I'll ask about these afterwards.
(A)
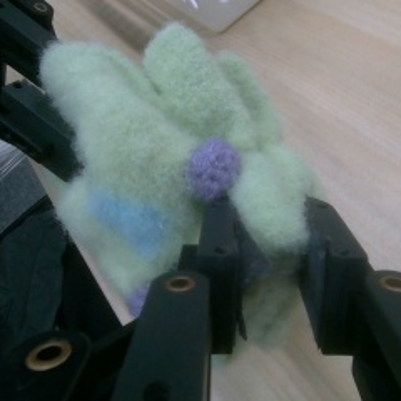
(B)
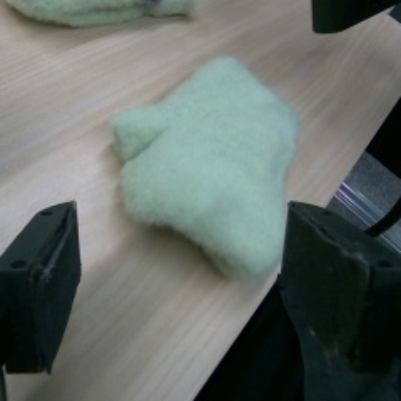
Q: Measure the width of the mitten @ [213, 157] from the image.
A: around 7.6 cm
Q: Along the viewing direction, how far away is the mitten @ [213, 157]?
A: around 14.4 cm
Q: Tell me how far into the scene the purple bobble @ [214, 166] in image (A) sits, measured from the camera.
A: around 8.6 cm
